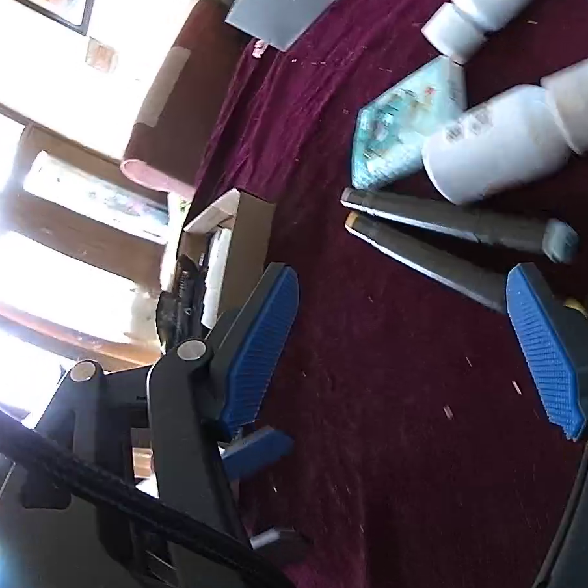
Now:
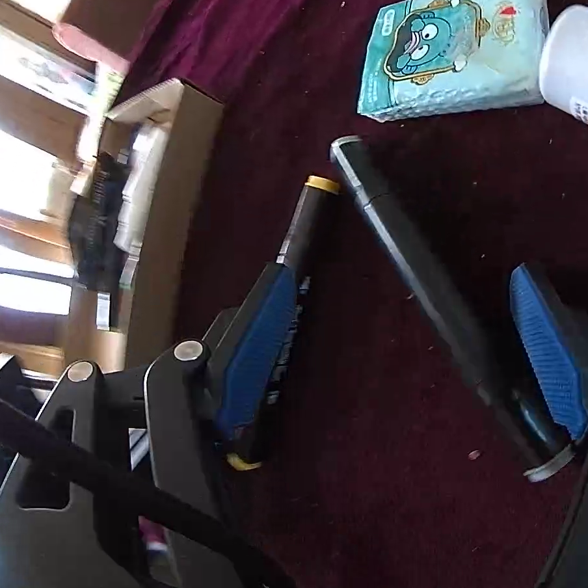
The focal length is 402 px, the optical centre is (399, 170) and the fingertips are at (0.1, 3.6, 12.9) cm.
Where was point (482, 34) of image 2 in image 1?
[416, 111]
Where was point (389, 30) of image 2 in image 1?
[366, 125]
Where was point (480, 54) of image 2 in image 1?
[414, 126]
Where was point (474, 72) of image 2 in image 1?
[411, 140]
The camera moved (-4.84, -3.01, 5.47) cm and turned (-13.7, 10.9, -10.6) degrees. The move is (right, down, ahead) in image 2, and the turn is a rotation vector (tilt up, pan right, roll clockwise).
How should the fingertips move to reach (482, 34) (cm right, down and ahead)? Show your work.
In image 1: (416, 111)
Lens distortion: small
With the camera's turn undone = (416, 111) rotated by (13.7, -10.9, 10.6) degrees = (359, 4)
Shift in x = 359 − 482 = -123 px
Pixels from centre = 359 − 399 = -40 px
Depth = (focal length × move right − pixels from centre × move ahead) / shift = (402 × (-4.84) − (-40) × 5.47) / (-123) = (-1945.68 − (-218.8)) / (-123) = -1726.88 / (-123) = 14.0 cm
Right of the camera ≈ 3.1 cm
Down from the camera ≈ -5.1 cm
Offset = (right, down, depth) − fingertips = (3.1, -5.1, 14.0) − (0.1, 3.6, 12.9) = (3.0, -8.7, 1.1) cm
Would the fingertips close on that exact spot? no
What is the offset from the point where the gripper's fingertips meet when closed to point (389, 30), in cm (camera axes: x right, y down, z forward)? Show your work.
In image 1: (366, 125)
Lens distortion: small
With the camera's turn undone = (366, 125) rotated by (13.7, -10.9, 10.6) degrees = (302, 6)
Shift in x = 302 − 389 = -87 px
Pixels from centre = 302 − 399 = -97 px
Depth = (focal length × move right − pixels from centre × move ahead) / shift = (402 × (-4.84) − (-97) × 5.47) / (-87) = (-1945.68 − (-530.59)) / (-87) = -1415.09 / (-87) = 16.3 cm
Right of the camera ≈ -0.4 cm
Down from the camera ≈ -5.9 cm
Offset = (right, down, depth) − fingertips = (-0.4, -5.9, 16.3) − (0.1, 3.6, 12.9) = (-0.5, -9.5, 3.4) cm
Would the fingertips close on that exact spot? no
